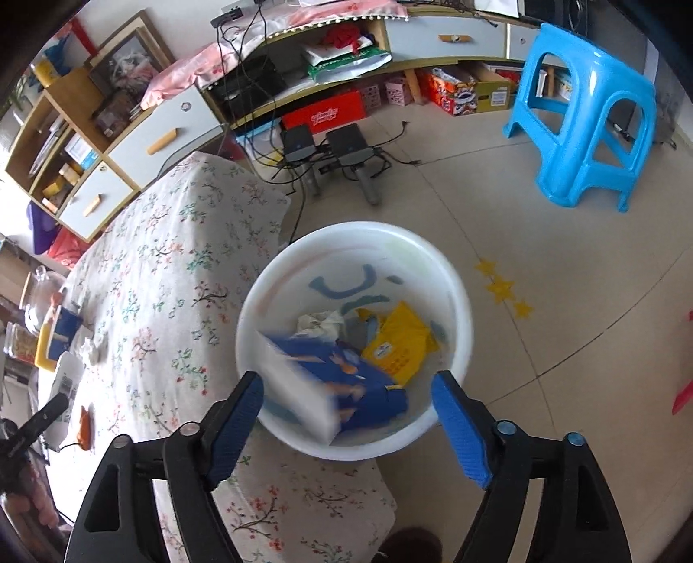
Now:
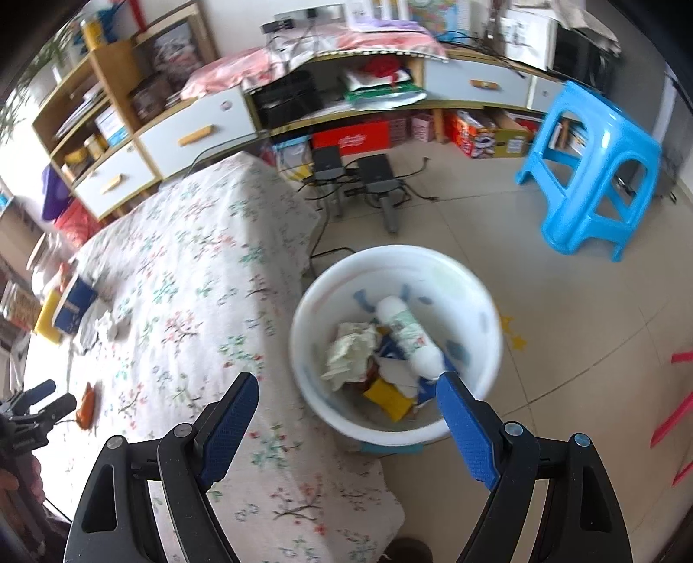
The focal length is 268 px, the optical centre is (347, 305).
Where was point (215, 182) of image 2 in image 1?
[170, 189]
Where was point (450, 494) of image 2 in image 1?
[458, 481]
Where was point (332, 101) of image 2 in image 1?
[297, 79]
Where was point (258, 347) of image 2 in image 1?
[203, 359]
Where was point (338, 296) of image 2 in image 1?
[290, 289]
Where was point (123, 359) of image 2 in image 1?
[105, 381]
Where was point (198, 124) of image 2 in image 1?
[162, 131]
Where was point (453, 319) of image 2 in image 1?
[426, 299]
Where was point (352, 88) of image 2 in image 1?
[314, 63]
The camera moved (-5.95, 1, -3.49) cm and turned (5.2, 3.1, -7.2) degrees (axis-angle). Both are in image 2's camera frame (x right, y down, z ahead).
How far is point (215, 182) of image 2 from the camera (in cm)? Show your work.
Same point in image 1: (170, 189)
Lens distortion: too large to triangulate
Estimated depth ≈ 35.9 cm
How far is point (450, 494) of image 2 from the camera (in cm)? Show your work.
Same point in image 1: (458, 481)
Lens distortion: too large to triangulate
Estimated depth ≈ 38.0 cm
